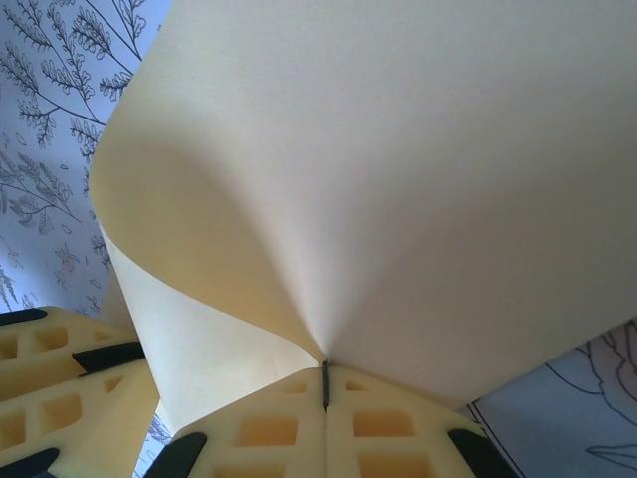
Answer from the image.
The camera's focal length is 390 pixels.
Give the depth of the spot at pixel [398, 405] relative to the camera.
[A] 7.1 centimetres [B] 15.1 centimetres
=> A
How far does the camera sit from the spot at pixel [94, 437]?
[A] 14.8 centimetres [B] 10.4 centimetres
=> B
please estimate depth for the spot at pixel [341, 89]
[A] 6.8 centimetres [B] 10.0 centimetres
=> A
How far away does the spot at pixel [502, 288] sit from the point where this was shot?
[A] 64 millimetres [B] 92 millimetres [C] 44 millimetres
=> A
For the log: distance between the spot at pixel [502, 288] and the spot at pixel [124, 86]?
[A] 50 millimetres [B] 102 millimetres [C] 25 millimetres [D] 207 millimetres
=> B
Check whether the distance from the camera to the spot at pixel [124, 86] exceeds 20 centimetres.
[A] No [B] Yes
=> A
